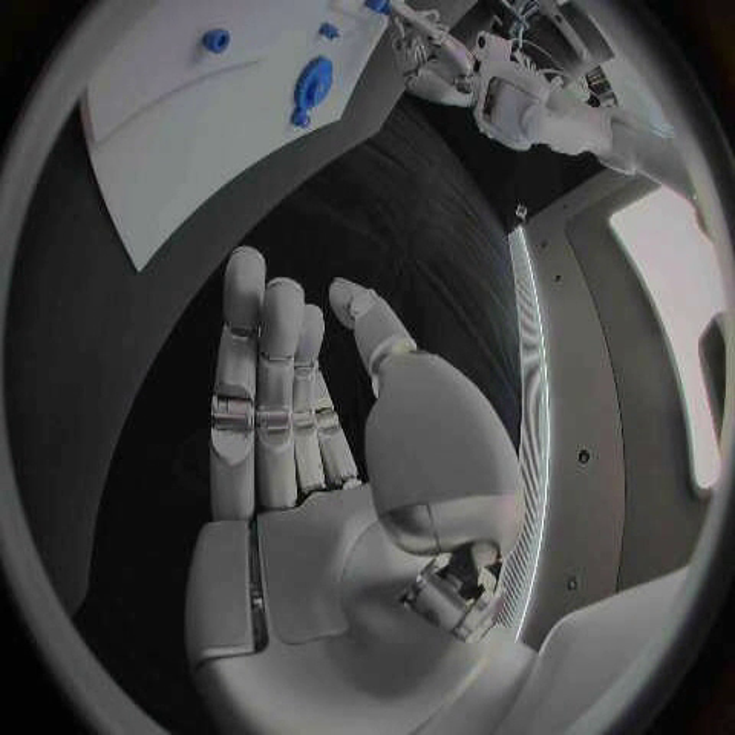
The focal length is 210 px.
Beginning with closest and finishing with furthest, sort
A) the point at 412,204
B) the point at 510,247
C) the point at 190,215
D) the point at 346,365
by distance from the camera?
the point at 190,215 < the point at 346,365 < the point at 412,204 < the point at 510,247

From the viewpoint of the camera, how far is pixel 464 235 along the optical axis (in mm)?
985

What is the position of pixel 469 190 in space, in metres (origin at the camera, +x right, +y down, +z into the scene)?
(0.719, -0.937, 1.083)

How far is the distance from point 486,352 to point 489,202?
1.00 meters

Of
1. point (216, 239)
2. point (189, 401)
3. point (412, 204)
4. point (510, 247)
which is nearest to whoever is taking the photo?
point (216, 239)

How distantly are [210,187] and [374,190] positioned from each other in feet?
2.51

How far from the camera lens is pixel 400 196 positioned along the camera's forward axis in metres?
0.81

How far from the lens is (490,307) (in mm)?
1027

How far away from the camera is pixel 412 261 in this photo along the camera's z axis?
80.3cm

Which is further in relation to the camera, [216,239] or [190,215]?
[216,239]

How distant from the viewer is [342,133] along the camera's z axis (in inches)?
13.03

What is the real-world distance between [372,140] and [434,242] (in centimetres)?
51.5

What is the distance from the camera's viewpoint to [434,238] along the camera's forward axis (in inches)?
34.34

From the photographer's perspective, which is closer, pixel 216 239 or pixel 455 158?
pixel 216 239

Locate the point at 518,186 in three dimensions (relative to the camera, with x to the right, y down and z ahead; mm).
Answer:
(1090, -1003, 982)

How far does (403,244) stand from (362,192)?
0.24 meters

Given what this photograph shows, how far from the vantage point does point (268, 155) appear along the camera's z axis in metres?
0.21

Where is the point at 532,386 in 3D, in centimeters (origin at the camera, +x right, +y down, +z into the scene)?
(106.4, 10.1, 103.3)

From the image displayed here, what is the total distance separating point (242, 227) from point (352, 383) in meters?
0.39

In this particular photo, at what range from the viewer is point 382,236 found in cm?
74.8

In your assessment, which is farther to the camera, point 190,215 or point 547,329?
point 547,329

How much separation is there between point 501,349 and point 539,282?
0.56 metres

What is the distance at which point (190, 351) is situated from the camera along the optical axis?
36.0cm
